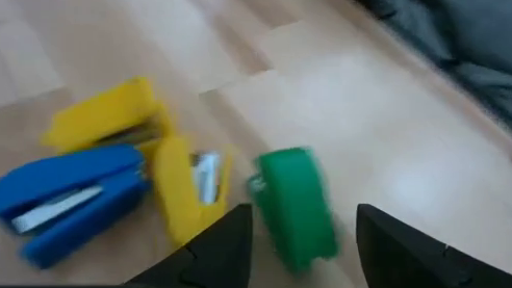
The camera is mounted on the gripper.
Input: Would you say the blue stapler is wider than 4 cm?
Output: no
